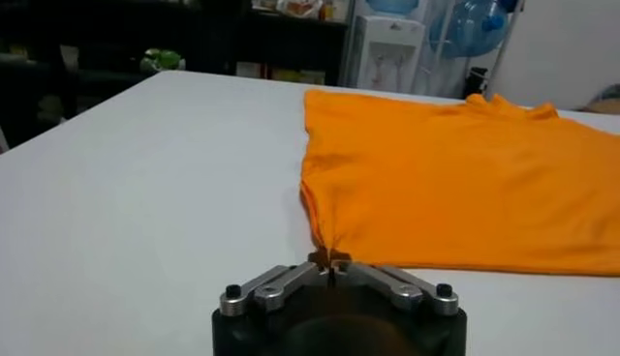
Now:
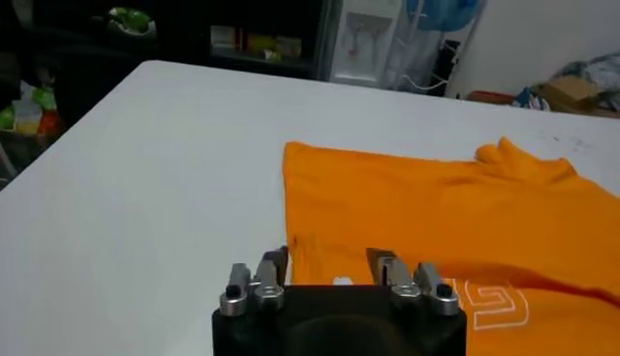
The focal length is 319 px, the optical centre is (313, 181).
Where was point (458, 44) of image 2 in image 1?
[485, 70]
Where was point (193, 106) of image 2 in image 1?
[208, 105]
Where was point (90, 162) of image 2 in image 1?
[87, 148]
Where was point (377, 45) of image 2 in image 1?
[401, 73]
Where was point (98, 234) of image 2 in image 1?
[75, 216]
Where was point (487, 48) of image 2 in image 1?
[516, 75]
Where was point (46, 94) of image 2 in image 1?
hidden
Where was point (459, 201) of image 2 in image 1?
[522, 193]
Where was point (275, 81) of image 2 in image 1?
[297, 87]
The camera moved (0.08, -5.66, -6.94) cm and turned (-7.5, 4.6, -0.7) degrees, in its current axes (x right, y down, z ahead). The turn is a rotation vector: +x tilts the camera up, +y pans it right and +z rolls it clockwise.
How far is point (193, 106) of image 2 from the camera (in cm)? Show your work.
In image 1: (208, 105)
Lens distortion: small
Corrected for the turn = (208, 105) rotated by (7.5, -4.6, 0.7) degrees = (175, 54)
Parallax in y = 54 - 106 = -52 px
Pixels from centre = 54 - 181 = -127 px
Depth = (focal length · move down - pixels from centre · move ahead) / parallax = (319 · (-5.66) - (-127) · (-6.94)) / (-52) = (-1805.54 - 881.38) / (-52) = -2686.92 / (-52) = 51.7 cm
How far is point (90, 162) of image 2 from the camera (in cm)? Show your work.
In image 1: (87, 148)
Lens distortion: small
Corrected for the turn = (87, 148) rotated by (7.5, -4.6, 0.7) degrees = (41, 98)
Parallax in y = 98 - 162 = -64 px
Pixels from centre = 98 - 181 = -83 px
Depth = (focal length · move down - pixels from centre · move ahead) / parallax = (319 · (-5.66) - (-83) · (-6.94)) / (-64) = (-1805.54 - 576.02) / (-64) = -2381.56 / (-64) = 37.2 cm
